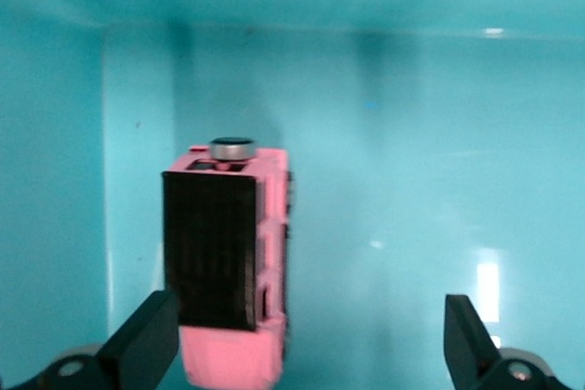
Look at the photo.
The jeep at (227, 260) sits 0.035 m from the gripper's fingertips.
